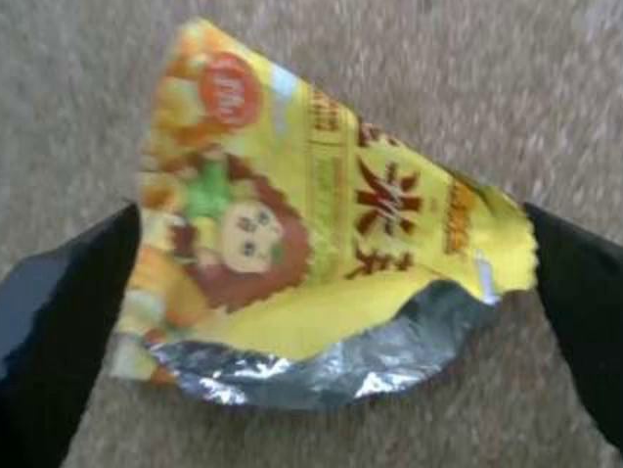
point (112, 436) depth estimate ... 13 cm.
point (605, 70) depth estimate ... 13 cm.
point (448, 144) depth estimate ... 13 cm.
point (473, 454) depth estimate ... 12 cm.
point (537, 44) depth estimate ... 14 cm.
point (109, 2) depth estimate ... 16 cm.
